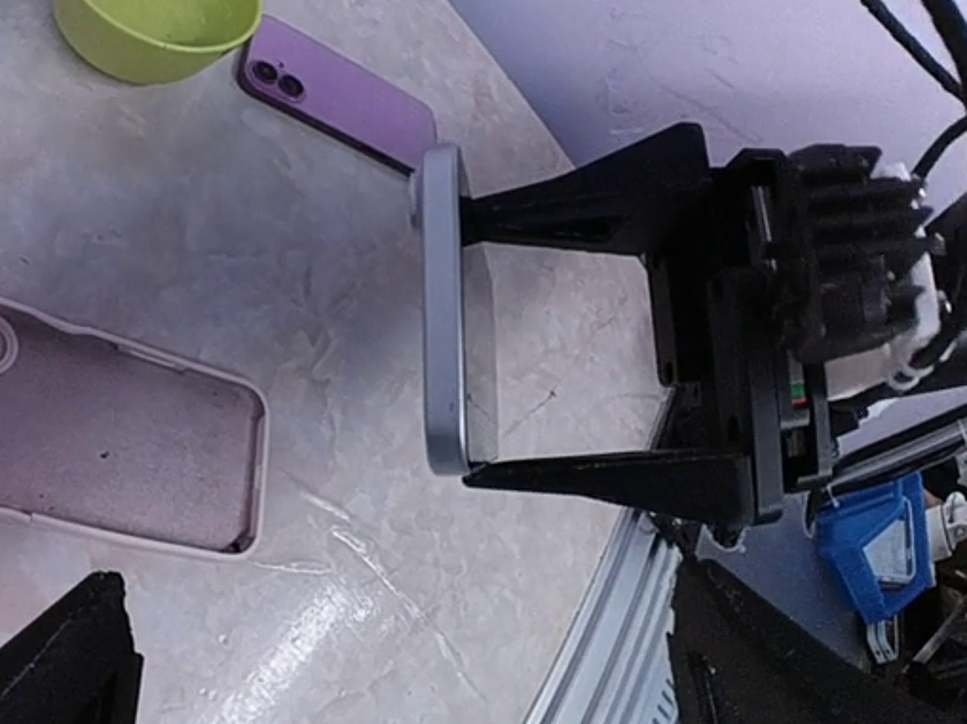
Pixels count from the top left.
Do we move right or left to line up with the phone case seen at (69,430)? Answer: left
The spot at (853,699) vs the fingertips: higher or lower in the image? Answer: In the image, the spot at (853,699) appears lower than the fingertips.
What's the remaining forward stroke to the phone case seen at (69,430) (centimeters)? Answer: Looks like 11.5 centimeters.
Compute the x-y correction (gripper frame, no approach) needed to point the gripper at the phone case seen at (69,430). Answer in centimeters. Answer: Move the gripper 12.0 centimeters to the left and 6.2 centimeters down.
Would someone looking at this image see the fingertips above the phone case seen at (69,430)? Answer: No.
